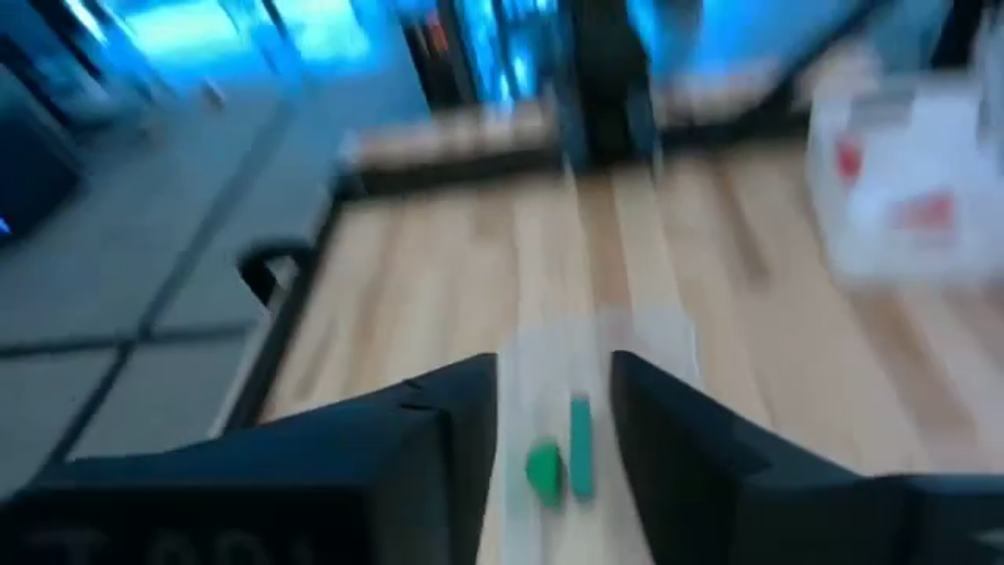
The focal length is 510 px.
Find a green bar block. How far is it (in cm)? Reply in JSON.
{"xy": [581, 441], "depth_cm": 39.3}
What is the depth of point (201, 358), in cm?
173.9
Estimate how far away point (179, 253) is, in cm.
219.7
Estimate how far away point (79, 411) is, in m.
1.69
